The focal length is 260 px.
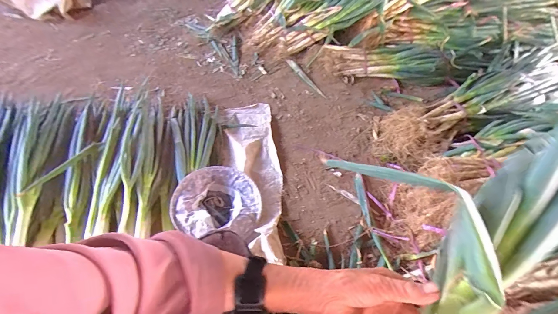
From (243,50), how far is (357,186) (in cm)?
98.9

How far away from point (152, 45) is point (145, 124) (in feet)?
2.452

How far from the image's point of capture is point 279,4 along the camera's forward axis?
1361 mm

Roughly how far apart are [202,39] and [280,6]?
0.529 metres

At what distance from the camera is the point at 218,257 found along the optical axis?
320 mm

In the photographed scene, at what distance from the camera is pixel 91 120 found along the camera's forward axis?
106.5 centimetres

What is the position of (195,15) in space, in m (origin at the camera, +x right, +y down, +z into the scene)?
(-0.525, -0.890, 1.654)

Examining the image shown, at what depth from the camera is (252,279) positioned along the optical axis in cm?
30.7

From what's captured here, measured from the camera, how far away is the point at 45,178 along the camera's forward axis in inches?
32.48

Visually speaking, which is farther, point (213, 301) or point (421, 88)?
point (421, 88)

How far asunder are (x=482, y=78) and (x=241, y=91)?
106.6 cm

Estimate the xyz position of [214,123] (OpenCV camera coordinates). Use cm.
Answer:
(-26.8, -14.1, 109.5)

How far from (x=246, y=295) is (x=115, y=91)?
1.310 m

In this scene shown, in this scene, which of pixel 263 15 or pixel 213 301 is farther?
pixel 263 15

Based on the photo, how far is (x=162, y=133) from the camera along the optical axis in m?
1.031

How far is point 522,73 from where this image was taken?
1104mm

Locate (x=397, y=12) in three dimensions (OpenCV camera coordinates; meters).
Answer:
(0.594, -0.727, 1.319)

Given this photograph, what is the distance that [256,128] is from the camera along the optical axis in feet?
3.735

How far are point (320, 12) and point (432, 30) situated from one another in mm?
584

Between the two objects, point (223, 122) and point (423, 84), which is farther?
point (423, 84)

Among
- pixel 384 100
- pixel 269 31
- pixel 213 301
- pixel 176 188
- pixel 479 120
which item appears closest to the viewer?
pixel 213 301

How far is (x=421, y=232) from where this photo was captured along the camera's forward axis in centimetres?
77.8

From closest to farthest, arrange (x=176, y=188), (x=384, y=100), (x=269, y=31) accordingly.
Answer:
(x=176, y=188) → (x=384, y=100) → (x=269, y=31)
